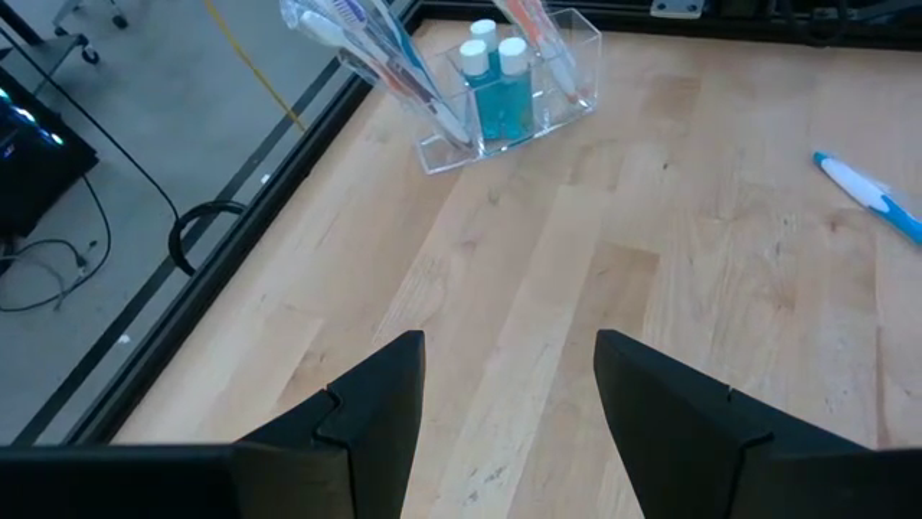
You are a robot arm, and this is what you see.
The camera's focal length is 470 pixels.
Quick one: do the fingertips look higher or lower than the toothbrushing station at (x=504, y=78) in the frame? lower
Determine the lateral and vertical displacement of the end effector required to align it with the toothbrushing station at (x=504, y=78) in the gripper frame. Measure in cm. right: 2.3 cm / up: 6.8 cm
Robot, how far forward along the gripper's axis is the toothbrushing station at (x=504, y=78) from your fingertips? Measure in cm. 32.7 cm
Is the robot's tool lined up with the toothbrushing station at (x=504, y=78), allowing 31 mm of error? no
